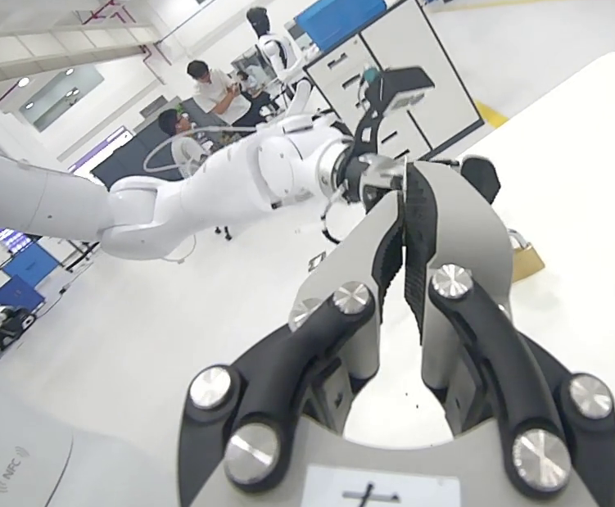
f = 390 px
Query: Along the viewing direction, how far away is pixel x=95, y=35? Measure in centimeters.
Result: about 590.6 cm
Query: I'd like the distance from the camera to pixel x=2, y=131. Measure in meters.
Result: about 5.004 m
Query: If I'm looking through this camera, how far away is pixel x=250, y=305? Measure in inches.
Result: about 104.3 in
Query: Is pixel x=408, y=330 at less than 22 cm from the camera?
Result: no
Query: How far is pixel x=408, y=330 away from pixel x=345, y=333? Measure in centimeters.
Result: about 37.8 cm
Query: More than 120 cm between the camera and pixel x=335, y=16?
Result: yes
